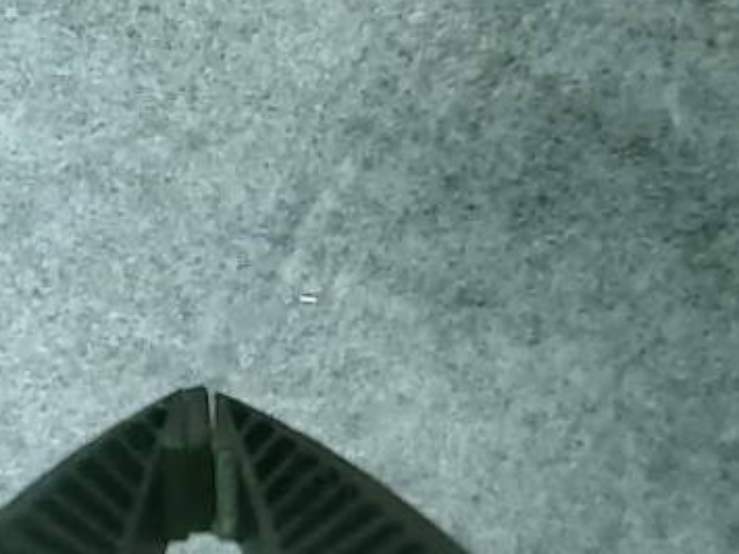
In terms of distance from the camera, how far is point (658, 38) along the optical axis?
186 mm

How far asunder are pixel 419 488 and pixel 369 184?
0.215 ft

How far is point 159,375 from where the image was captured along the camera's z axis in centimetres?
19.1

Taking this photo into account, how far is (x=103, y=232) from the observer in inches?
7.26

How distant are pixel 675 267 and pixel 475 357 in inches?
1.69

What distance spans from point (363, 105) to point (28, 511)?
10.9 cm

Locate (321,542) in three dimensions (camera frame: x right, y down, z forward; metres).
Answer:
(-0.005, 0.028, 0.100)

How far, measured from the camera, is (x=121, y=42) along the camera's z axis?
17.8cm

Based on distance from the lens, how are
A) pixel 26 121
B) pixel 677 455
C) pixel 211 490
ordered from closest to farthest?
pixel 211 490, pixel 26 121, pixel 677 455

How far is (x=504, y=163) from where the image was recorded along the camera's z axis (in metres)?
0.19

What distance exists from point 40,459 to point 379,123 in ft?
0.32

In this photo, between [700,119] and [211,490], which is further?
[700,119]

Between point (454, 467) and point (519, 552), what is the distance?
23mm

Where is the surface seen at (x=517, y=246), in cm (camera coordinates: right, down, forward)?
(2.9, -0.6, 19.4)

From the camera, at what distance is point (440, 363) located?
197 mm

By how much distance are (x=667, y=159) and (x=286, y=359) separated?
85 mm

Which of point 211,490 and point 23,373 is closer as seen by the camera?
point 211,490

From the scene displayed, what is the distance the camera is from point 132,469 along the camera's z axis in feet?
0.37

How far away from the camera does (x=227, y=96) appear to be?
0.18 metres

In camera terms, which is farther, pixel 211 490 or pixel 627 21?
pixel 627 21

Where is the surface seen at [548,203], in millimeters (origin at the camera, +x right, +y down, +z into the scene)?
(35, -15, 192)

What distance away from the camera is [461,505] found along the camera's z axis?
204 millimetres

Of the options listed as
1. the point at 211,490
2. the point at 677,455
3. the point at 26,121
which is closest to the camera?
the point at 211,490
